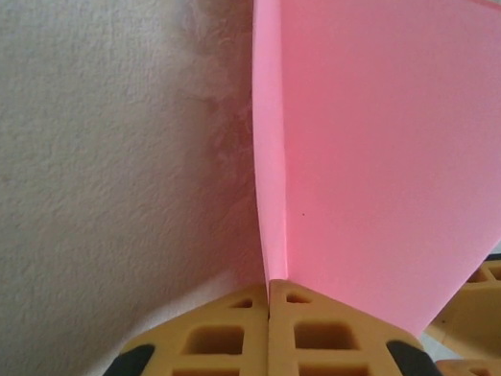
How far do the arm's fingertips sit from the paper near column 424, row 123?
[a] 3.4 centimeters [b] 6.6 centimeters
b

